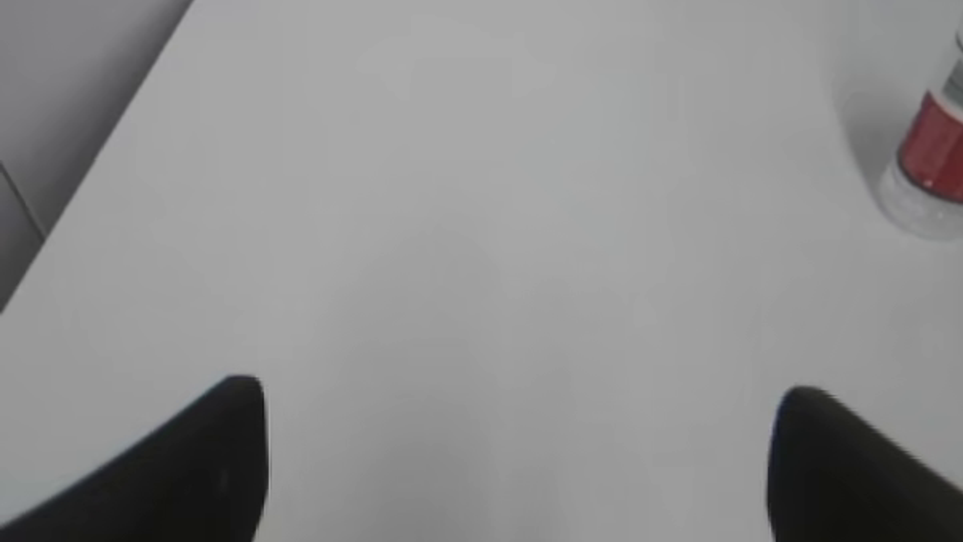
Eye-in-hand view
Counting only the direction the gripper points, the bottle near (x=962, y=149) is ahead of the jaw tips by 30.2 centimeters.
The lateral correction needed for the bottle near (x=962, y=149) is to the right.
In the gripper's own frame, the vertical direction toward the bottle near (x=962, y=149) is down.
